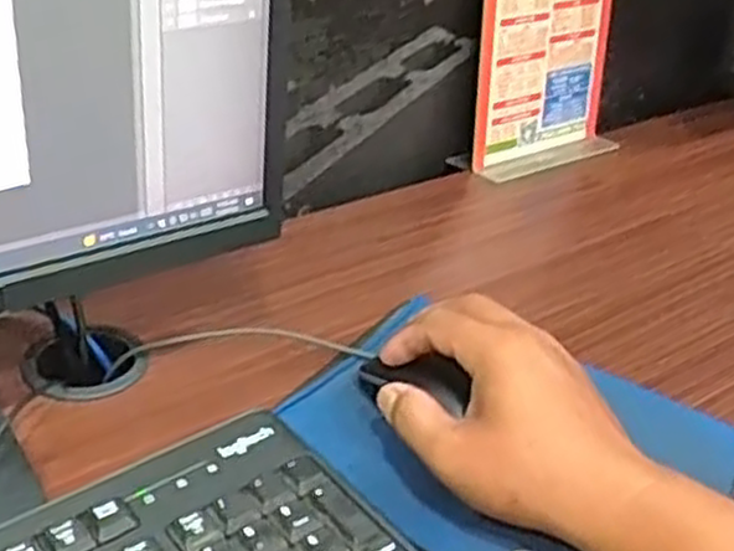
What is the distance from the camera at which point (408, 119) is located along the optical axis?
73.1 cm

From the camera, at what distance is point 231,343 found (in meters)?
0.531

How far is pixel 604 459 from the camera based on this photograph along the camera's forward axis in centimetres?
39.2

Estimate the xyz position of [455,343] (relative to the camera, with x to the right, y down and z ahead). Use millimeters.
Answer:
(41, 32, 436)

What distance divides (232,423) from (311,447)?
1.60 inches

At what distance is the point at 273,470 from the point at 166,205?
13.8 cm

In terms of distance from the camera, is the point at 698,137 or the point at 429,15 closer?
the point at 429,15

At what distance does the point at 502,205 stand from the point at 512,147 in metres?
0.070

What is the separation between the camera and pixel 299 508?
1.325 feet

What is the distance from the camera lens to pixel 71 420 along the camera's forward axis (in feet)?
1.527

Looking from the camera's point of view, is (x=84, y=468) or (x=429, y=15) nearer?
(x=84, y=468)

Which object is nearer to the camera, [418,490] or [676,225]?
[418,490]

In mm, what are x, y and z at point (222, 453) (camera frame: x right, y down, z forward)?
(-67, 82, 429)

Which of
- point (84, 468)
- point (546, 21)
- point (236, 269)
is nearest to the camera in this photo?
point (84, 468)

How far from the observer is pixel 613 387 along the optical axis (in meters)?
0.534

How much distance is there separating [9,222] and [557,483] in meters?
0.273

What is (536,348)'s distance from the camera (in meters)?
0.421

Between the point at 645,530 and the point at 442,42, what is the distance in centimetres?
44.5

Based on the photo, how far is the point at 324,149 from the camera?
696mm

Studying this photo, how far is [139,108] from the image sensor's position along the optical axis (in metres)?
0.416

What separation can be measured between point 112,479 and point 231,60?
0.199 meters

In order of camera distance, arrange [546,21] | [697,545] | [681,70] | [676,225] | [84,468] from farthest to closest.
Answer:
[681,70] > [546,21] > [676,225] > [84,468] > [697,545]

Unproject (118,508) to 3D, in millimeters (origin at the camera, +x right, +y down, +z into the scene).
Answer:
(-105, 98, 393)
